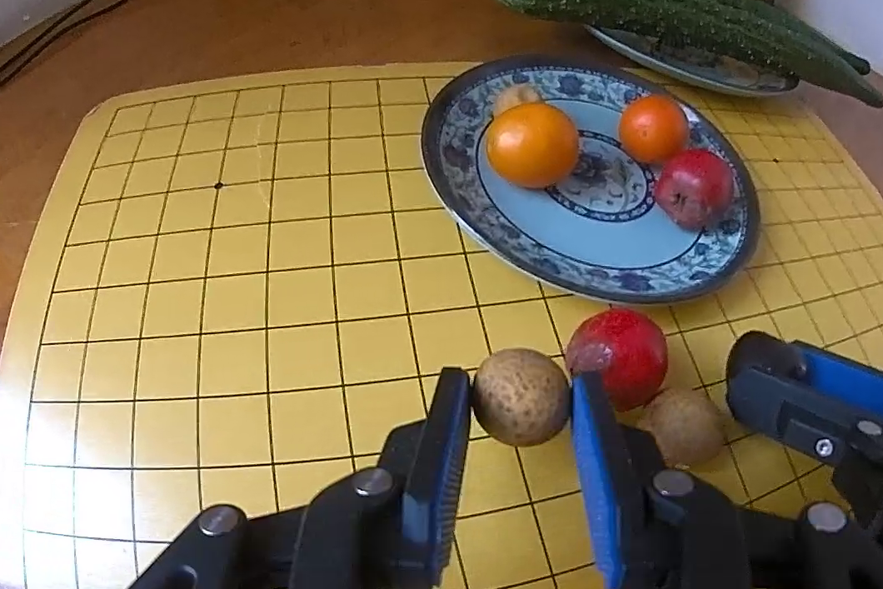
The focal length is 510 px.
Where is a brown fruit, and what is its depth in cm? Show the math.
Pixel: (520, 400)
Opposite edges: (522, 348), (522, 446)
Apparent size = 446 - 348 = 98 px
Physical size ≈ 2.3 cm
Depth = focal length * physical size / apparent size = 510 * 2.3 / 98 = 12.0 cm
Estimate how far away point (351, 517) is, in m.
0.07
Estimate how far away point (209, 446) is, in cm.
12.3
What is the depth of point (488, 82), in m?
0.23
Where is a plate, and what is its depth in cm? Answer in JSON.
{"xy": [594, 235], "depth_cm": 19.7}
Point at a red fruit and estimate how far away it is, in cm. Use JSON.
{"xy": [617, 344], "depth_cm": 14.0}
